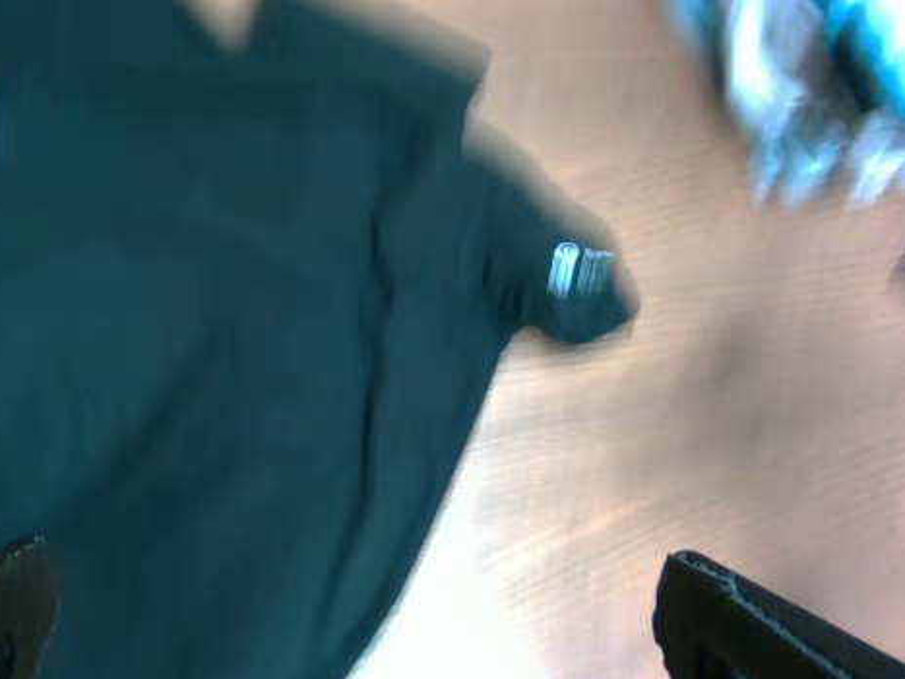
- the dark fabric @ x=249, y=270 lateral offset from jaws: 87 mm to the left
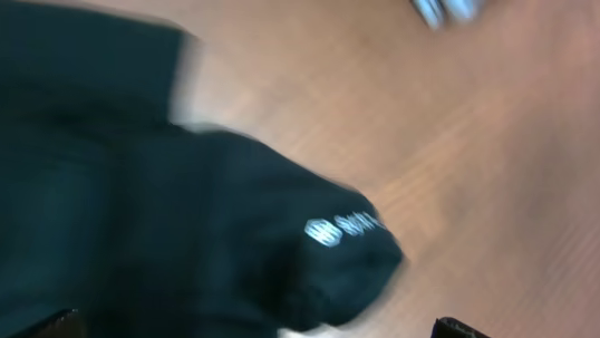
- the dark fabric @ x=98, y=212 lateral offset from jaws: 112 mm to the left
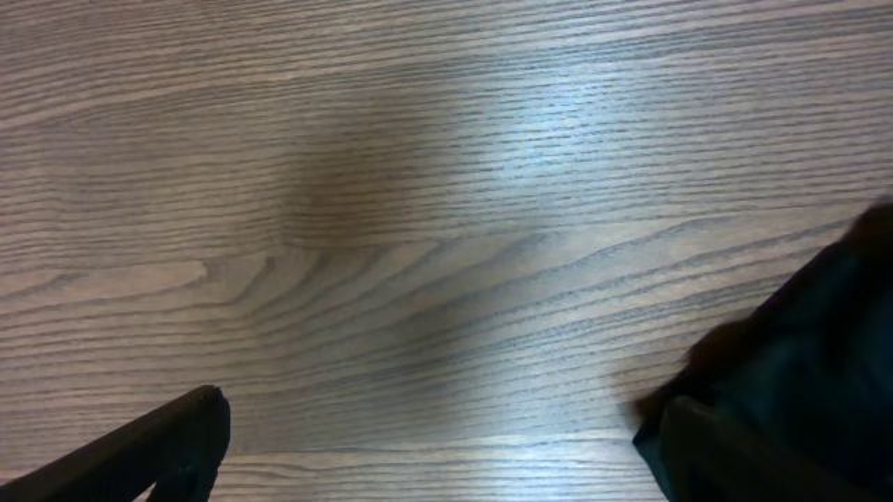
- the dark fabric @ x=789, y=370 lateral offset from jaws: 184 mm to the right
